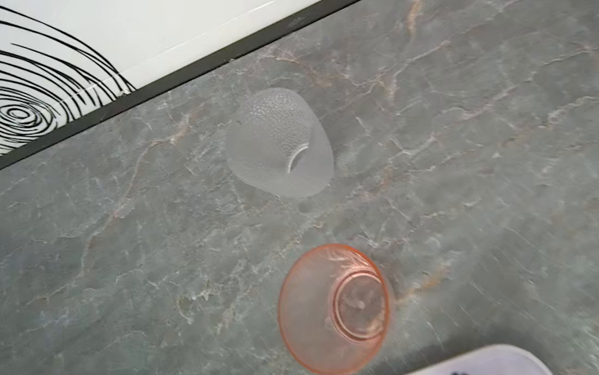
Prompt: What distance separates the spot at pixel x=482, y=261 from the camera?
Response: ~26 centimeters

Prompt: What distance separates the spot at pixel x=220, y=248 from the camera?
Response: ~37 centimeters

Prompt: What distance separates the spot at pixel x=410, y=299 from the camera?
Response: ~28 centimeters

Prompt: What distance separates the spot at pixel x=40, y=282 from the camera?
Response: ~46 centimeters

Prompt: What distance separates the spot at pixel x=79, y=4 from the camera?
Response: ~41 centimeters

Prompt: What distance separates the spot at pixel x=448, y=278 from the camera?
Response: ~27 centimeters

